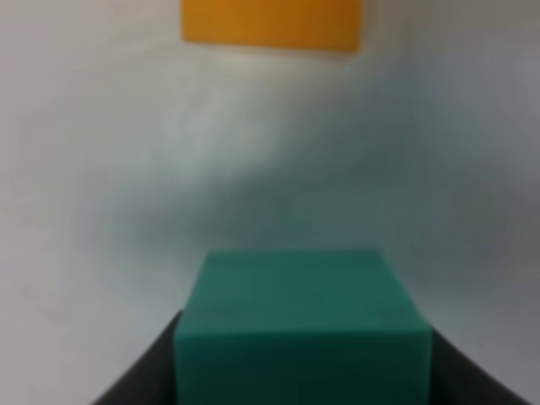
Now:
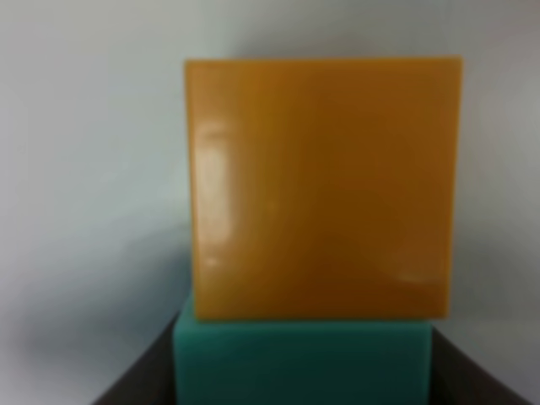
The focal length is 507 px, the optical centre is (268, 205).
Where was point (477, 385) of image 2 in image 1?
on the gripper
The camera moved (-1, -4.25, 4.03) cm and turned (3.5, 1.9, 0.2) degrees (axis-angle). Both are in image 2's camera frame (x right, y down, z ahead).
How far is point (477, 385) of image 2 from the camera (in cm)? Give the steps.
Match in image 1: it moves with the camera, so can't triangulate
Depth ~ 8.5 cm
